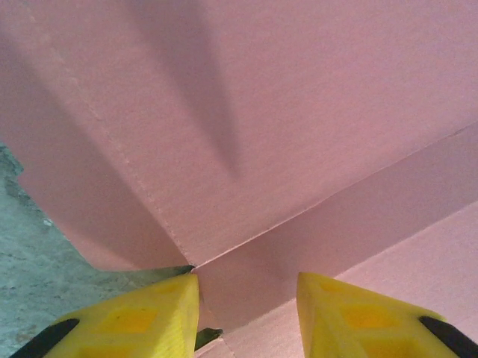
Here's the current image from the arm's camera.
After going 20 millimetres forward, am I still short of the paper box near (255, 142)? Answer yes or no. no
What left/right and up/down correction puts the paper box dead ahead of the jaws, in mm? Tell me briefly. About 2 millimetres right and 46 millimetres up.
